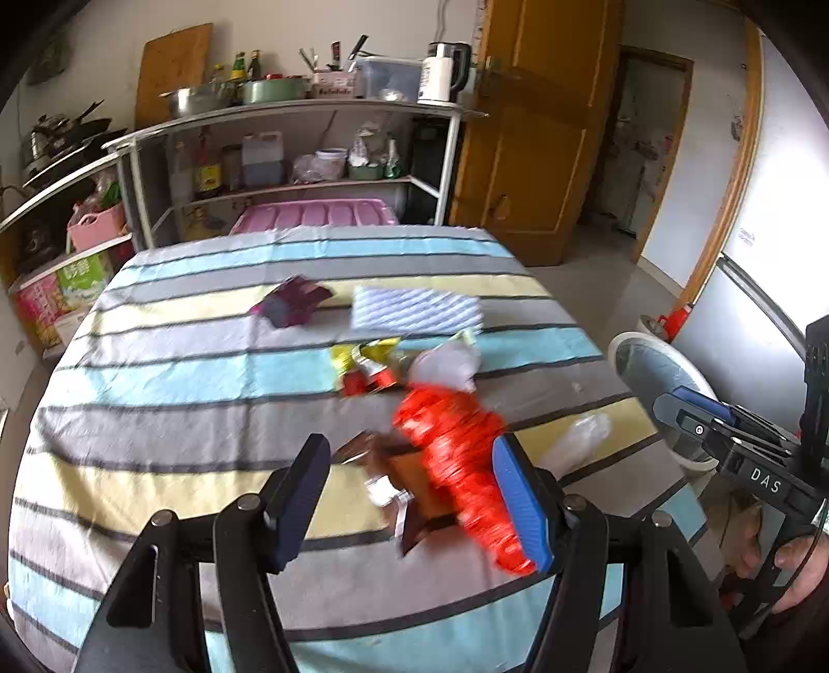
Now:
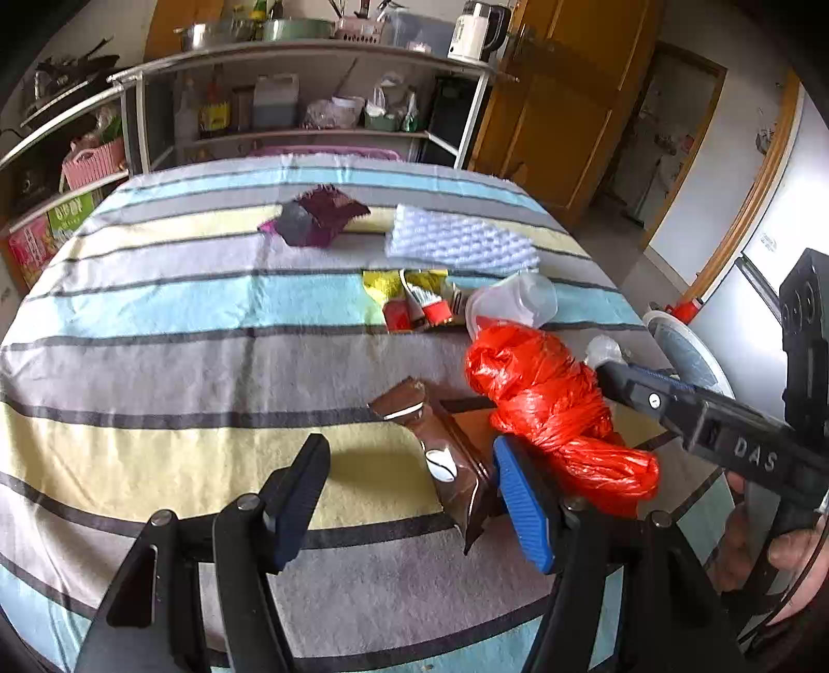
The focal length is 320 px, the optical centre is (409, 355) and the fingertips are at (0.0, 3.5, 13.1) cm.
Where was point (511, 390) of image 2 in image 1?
[427, 439]
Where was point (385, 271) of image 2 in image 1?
[348, 343]
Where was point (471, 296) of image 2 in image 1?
[414, 361]
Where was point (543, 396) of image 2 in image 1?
[448, 443]
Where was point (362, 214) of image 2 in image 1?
[328, 297]
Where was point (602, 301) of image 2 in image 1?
[554, 339]
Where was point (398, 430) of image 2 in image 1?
[353, 470]
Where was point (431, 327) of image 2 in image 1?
[382, 389]
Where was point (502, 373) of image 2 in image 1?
[420, 426]
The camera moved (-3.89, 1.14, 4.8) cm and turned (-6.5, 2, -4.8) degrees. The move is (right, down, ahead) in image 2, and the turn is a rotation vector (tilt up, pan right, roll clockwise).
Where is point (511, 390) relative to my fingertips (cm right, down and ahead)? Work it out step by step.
Match in image 1: (427, 439)
Lens distortion: small
Without the rotation = (427, 439) rotated by (6.5, -2, 4.8) degrees = (410, 402)
Shift in x = 410 - 511 = -101 px
Pixels from centre = 410 - 409 = 1 px
Depth = (focal length · move right - pixels from centre · move ahead) / shift = (320 · (-3.89) - 1 · 4.8) / (-101) = (-1244.8 - 4.8) / (-101) = -1249.6 / (-101) = 12.4 cm
Right of the camera ≈ 4.1 cm
Down from the camera ≈ 1.4 cm
From the fingertips = (right, down, depth) - fingertips = (4.1, 1.4, 12.4) - (0.0, 3.5, 13.1) = (4.1, -2.1, -0.7) cm
Between the fingers? no
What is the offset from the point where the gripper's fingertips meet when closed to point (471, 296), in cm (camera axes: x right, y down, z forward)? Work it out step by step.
Match in image 1: (414, 361)
Lens distortion: small
Without the rotation = (414, 361) rotated by (6.5, -2, 4.8) degrees = (404, 325)
Shift in x = 404 - 471 = -67 px
Pixels from centre = 404 - 409 = -5 px
Depth = (focal length · move right - pixels from centre · move ahead) / shift = (320 · (-3.89) - (-5) · 4.8) / (-67) = (-1244.8 - (-24)) / (-67) = -1220.8 / (-67) = 18.2 cm
Right of the camera = (x - centre x) · depth / focal length = (471 - 409) · 18.2 / 320 = 3.5 cm
Down from the camera = (y - centre y) · depth / focal length = (296 - 355) · 18.2 / 320 = -3.4 cm
From the fingertips = (right, down, depth) - fingertips = (3.5, -3.4, 18.2) - (0.0, 3.5, 13.1) = (3.5, -6.9, 5.1) cm
Between the fingers? no
